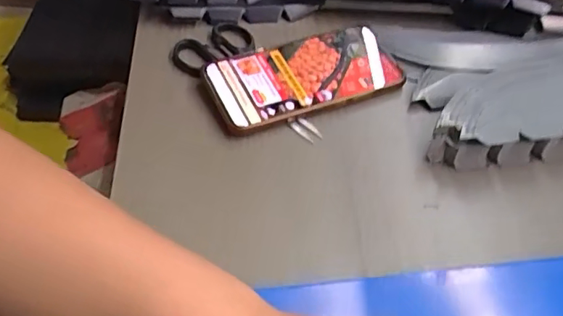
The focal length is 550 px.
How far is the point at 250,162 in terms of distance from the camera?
17.52 inches

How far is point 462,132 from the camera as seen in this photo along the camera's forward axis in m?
0.401

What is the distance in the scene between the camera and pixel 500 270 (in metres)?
0.359

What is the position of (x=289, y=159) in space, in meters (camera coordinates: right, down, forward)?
(0.007, 0.001, 0.444)

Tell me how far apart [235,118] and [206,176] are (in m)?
0.061

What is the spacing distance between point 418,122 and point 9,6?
5.778 feet

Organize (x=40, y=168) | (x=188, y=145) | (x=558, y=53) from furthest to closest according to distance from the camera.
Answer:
(x=558, y=53)
(x=188, y=145)
(x=40, y=168)

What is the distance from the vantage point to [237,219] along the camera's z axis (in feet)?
1.565

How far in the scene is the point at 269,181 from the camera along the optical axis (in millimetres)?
457

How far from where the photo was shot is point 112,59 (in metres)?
1.486

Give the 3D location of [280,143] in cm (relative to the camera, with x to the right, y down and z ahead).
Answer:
(-0.1, -1.2, 43.5)

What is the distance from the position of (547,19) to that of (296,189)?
28.4 cm

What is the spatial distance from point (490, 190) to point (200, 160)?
0.231m

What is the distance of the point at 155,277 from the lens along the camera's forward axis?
0.268 m

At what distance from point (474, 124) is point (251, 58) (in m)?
0.183

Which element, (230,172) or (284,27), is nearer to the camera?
(230,172)

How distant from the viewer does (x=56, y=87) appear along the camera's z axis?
59.17 inches

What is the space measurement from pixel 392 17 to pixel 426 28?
34 mm

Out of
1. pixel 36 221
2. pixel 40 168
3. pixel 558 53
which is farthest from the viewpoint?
pixel 558 53

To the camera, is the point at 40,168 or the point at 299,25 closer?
the point at 40,168

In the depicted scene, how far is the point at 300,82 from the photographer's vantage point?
453 mm

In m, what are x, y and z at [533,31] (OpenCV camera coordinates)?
(0.237, -0.119, 0.521)

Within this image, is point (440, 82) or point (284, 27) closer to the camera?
point (440, 82)
